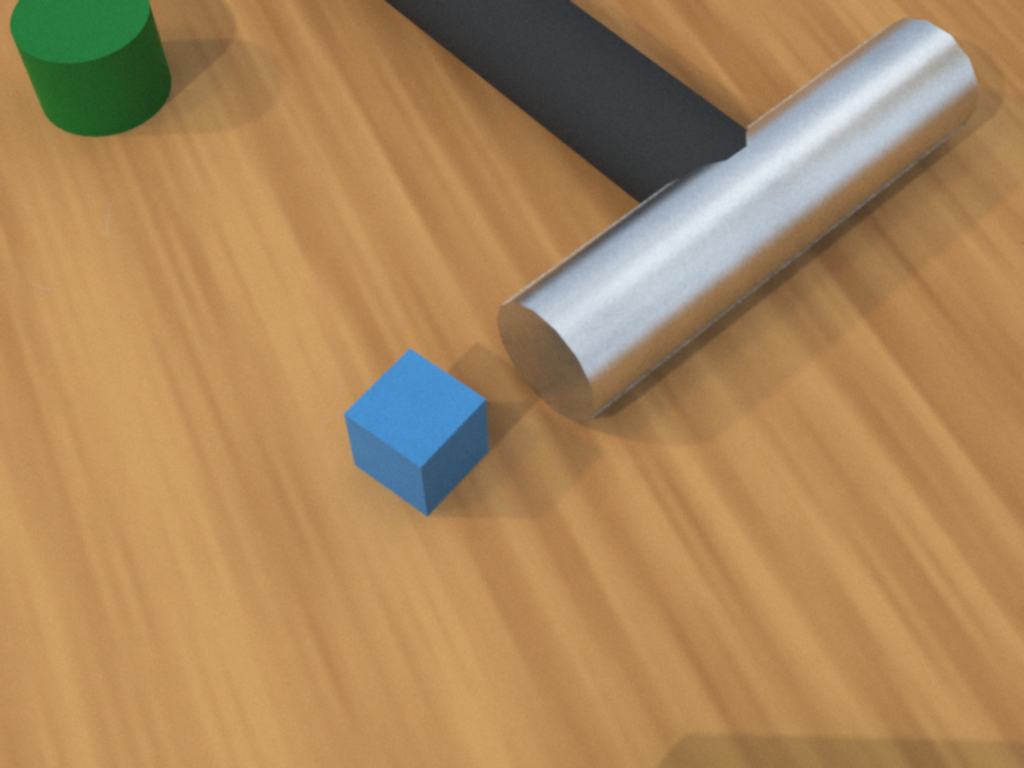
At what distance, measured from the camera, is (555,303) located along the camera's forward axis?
24.9 centimetres

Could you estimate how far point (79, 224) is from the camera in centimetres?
29.5

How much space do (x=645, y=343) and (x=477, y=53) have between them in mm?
86

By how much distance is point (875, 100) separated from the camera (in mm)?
276

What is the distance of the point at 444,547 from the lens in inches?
9.92

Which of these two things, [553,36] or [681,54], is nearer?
[553,36]

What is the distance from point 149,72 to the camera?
30.5 cm

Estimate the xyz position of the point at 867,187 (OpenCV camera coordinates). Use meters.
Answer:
(0.071, -0.039, 0.278)

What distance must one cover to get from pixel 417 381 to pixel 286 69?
106 millimetres

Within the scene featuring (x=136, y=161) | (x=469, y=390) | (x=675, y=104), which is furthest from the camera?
(x=136, y=161)

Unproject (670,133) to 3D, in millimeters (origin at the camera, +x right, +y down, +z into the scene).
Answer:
(31, -49, 274)

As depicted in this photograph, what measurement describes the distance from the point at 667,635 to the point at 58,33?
17.9cm

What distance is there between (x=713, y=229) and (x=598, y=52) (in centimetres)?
5.1

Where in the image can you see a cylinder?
(93, 62)

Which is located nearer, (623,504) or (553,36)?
(623,504)

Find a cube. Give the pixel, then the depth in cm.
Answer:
[418,431], 24.5 cm

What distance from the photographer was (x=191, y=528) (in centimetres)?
25.5

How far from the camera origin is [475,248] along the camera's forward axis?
29.0 cm

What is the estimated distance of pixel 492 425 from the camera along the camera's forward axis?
0.873 ft
